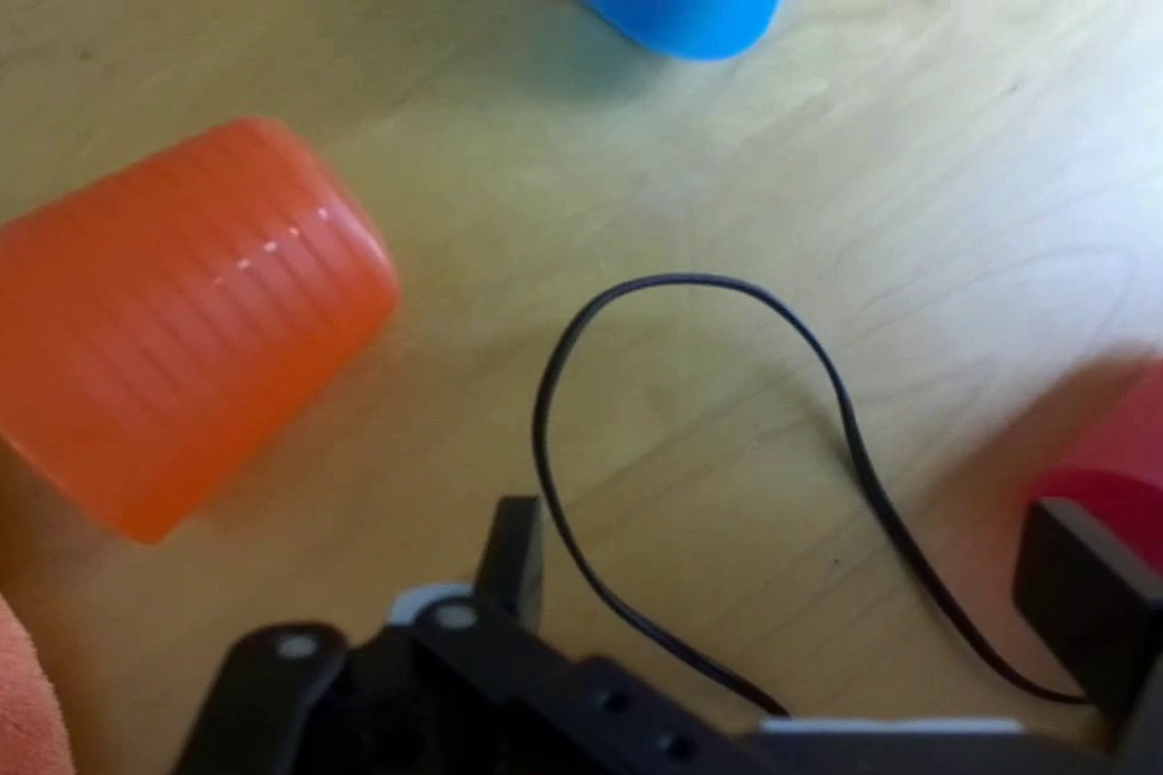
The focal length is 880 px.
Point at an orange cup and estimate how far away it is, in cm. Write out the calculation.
Location: (152, 333)
Edge pixels: (0, 437), (316, 158)
Span in the image = √((316 − 0)² + (437 − 158)²) = 422 px
True span ≈ 8.6 cm
Depth = focal length × true span ÷ span in the image = 880 × 8.6 ÷ 422 = 17.9 cm
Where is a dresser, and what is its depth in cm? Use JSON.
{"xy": [683, 409], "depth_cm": 26.2}
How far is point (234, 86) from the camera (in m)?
0.248
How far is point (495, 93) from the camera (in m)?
0.258
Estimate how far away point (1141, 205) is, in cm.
28.5
